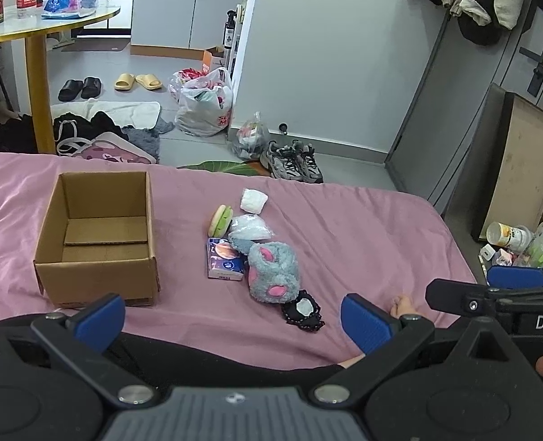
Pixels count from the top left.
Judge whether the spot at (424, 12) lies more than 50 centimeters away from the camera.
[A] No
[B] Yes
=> B
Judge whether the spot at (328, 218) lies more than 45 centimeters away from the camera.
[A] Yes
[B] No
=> A
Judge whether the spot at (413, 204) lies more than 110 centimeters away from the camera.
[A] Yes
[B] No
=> B
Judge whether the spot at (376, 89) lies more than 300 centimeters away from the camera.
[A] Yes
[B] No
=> B
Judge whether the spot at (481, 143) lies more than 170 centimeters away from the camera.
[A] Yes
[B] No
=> B
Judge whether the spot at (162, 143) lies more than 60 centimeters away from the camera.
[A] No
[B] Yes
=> B
